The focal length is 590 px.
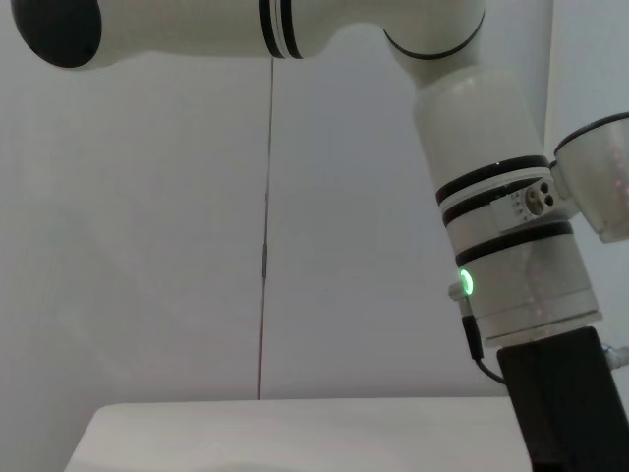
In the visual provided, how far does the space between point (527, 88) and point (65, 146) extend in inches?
23.61

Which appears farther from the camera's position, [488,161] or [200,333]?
[200,333]

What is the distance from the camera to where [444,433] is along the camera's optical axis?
697 mm

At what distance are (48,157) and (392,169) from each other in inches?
16.74

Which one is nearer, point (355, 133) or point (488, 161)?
point (488, 161)

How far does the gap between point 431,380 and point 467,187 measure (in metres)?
0.523

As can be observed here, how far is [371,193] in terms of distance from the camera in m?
0.786

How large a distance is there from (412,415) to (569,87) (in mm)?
466

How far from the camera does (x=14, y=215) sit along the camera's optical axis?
0.711 metres

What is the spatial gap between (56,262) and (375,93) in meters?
0.450

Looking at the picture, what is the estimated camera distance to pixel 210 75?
73.9 cm

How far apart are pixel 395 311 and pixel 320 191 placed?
19.1 cm

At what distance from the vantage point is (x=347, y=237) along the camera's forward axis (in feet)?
2.574

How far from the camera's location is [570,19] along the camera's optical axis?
77.7 centimetres

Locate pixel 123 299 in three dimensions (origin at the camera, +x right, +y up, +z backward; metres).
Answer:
(-0.244, -0.076, -0.739)

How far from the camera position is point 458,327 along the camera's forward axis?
81.7 cm

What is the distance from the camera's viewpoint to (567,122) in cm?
77.6

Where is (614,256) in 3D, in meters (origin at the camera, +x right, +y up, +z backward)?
(0.345, -0.022, -0.708)

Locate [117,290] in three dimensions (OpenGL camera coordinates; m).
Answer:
(-0.251, -0.065, -0.738)

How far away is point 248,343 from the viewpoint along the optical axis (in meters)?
0.771

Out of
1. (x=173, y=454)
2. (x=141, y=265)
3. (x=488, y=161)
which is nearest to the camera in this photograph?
(x=488, y=161)

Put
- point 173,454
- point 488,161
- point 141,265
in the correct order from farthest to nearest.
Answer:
point 141,265 → point 173,454 → point 488,161
